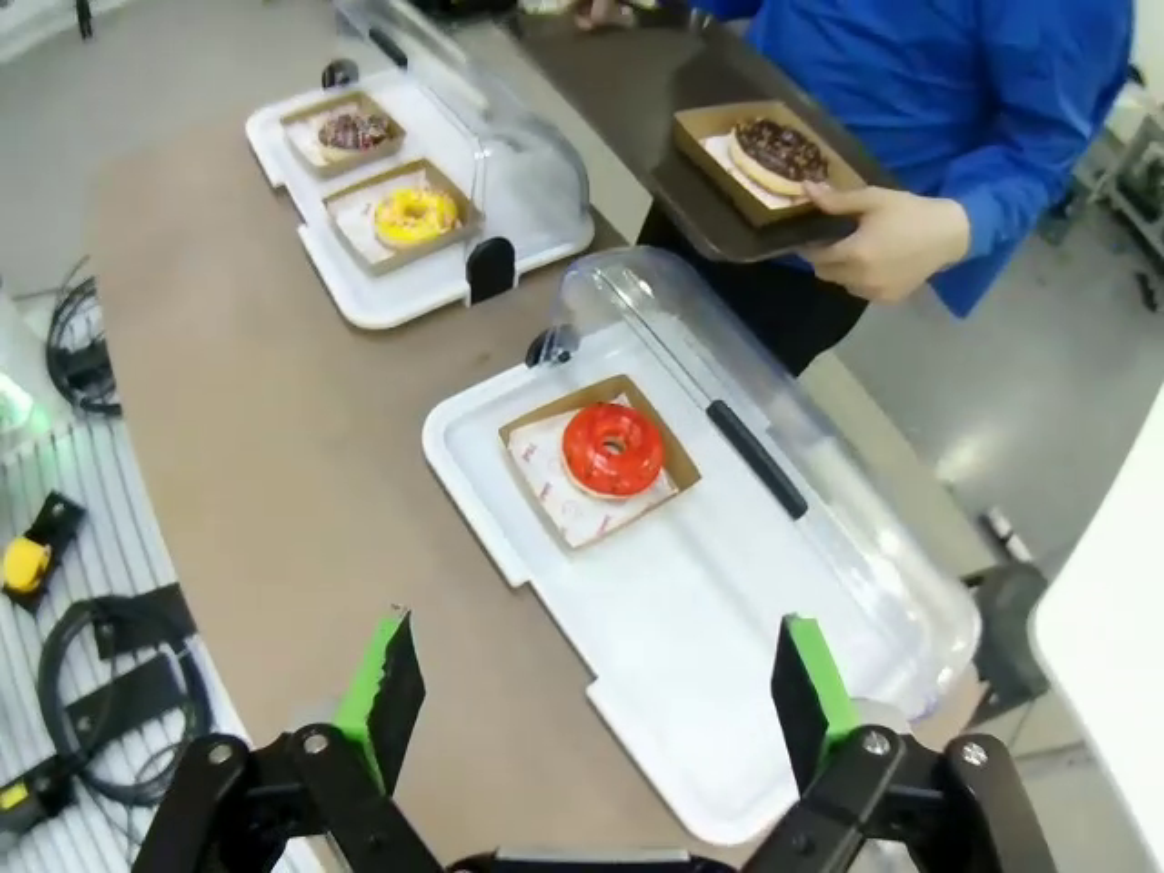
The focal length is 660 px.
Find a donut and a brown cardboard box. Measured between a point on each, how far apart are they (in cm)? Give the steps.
Donut: at (612, 446), depth ≈ 60.2 cm
Brown cardboard box: at (324, 168), depth ≈ 71.3 cm
Gap across the image ≈ 48.4 cm
Depth gap = 71.3 - 60.2 = 11.1 cm
Distance = √(gap across the image² + depth gap²) = √(48.4² + 11.1²) = 49.7 cm
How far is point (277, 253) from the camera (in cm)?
67.2
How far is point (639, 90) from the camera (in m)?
0.539
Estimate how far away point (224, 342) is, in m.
0.609
